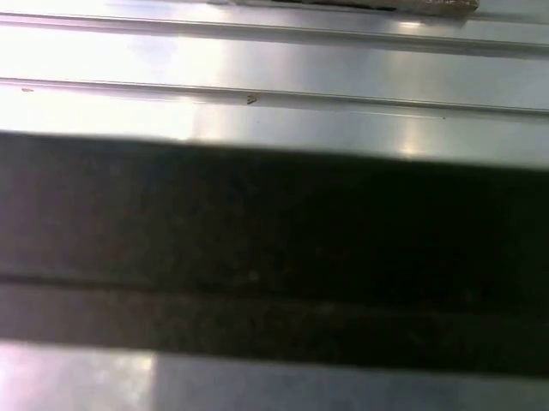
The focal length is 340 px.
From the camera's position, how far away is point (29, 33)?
20.2 cm

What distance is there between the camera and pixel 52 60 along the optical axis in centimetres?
20.1

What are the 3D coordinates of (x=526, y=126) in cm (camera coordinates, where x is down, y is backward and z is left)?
(-4.9, -20.0, -15.1)

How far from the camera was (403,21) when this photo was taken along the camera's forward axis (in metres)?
0.201

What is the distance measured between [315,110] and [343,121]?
0.018 metres

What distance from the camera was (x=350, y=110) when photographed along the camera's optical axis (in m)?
0.201

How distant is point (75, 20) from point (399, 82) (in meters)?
0.197

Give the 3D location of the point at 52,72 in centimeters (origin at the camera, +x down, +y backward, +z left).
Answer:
(-8.2, -20.0, 13.1)

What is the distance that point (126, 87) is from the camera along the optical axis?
0.659 ft

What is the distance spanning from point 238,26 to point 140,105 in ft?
0.246

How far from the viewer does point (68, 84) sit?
201mm

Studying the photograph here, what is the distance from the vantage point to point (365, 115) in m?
0.201

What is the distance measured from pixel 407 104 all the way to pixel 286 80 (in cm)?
7.2

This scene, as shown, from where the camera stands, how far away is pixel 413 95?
7.80 inches

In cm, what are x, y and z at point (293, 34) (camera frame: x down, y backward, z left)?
(-10.4, -20.1, -1.3)

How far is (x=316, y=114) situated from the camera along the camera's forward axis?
0.201m

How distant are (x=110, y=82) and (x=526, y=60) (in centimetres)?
24.7

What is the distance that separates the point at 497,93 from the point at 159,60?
0.658 feet
